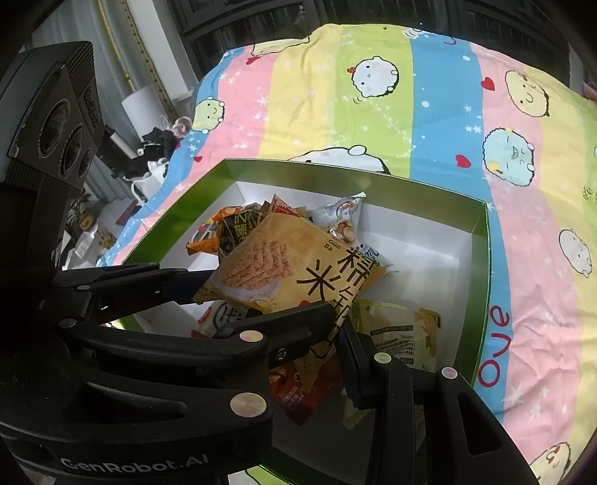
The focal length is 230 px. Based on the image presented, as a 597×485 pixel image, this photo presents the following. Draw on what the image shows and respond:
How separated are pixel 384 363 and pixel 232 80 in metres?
0.491

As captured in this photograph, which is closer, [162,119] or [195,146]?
[195,146]

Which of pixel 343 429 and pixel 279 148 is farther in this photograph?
pixel 279 148

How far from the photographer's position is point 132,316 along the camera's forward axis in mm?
167

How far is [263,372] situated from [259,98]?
1.396ft

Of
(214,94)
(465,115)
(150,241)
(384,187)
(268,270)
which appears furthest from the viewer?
(214,94)

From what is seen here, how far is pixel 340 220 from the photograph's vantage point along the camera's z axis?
0.172m

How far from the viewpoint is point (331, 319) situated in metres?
0.096

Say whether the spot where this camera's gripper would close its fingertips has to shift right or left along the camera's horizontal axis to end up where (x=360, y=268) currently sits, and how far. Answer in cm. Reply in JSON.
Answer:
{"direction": "right", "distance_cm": 3.0}

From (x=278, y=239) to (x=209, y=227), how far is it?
4.35 inches

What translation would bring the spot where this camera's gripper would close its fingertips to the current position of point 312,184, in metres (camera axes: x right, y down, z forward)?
(0.014, -0.103, 0.080)

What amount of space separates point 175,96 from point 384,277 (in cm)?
126.9

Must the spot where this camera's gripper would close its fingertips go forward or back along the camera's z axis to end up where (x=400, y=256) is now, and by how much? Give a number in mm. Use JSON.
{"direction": "forward", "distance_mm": 66}

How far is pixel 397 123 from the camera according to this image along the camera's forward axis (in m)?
0.280

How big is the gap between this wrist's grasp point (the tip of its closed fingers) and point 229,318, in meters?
0.060

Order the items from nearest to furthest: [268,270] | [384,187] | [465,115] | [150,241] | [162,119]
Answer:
[268,270] < [384,187] < [150,241] < [465,115] < [162,119]

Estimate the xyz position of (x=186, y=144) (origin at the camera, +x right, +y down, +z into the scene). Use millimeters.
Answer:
(-216, -218, 379)

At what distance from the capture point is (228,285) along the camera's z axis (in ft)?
0.356

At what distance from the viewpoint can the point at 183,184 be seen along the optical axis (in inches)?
14.22

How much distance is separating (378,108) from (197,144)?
0.332m

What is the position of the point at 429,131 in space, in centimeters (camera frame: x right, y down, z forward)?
(19.7, -18.4, 26.3)

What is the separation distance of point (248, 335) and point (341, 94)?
365mm

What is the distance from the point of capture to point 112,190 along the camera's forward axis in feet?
4.791

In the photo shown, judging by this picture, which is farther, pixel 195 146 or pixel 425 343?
pixel 195 146

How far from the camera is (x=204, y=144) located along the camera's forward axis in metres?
0.384

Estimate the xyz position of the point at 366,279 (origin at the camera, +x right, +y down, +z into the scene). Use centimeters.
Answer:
(3.7, 1.2, 11.5)

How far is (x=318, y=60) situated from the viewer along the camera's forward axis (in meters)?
0.278
